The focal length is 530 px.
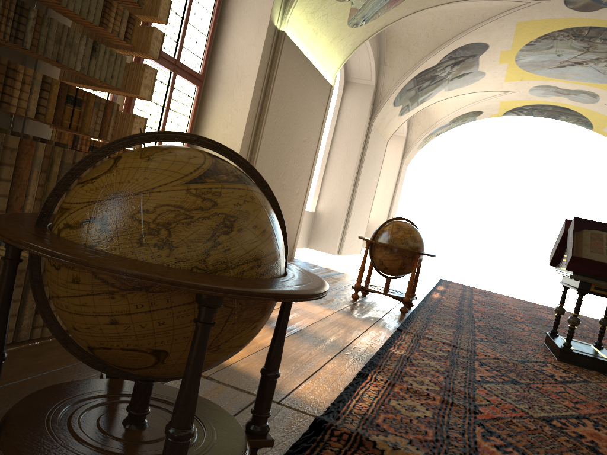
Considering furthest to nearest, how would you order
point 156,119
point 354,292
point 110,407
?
point 354,292, point 156,119, point 110,407

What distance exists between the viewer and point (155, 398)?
2445 mm

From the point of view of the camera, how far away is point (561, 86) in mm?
18779

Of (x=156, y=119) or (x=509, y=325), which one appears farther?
(x=509, y=325)

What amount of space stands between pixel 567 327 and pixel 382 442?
31.9 ft

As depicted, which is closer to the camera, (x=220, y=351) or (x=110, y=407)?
(x=220, y=351)

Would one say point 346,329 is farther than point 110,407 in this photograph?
Yes

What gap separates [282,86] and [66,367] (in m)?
6.96

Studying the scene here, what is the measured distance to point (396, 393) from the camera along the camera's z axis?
13.2 feet

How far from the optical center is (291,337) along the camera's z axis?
505cm

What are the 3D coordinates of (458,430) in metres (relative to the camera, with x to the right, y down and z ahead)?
(1.05, 1.30, 3.56)

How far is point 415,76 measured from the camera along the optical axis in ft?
51.6

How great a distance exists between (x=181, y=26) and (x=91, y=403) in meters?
6.68

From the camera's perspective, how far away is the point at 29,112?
337cm

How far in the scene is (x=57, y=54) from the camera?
11.7ft

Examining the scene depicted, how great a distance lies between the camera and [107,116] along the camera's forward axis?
405 centimetres

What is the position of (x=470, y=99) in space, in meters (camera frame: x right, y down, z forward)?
(6.70, -5.55, 21.09)

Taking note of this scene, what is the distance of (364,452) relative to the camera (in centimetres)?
289

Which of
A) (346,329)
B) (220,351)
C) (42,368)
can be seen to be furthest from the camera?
(346,329)

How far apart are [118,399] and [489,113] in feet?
77.3

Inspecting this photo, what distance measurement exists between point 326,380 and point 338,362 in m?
0.56

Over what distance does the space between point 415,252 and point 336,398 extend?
459 cm

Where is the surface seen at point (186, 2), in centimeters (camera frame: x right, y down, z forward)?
(-170, -343, 764)
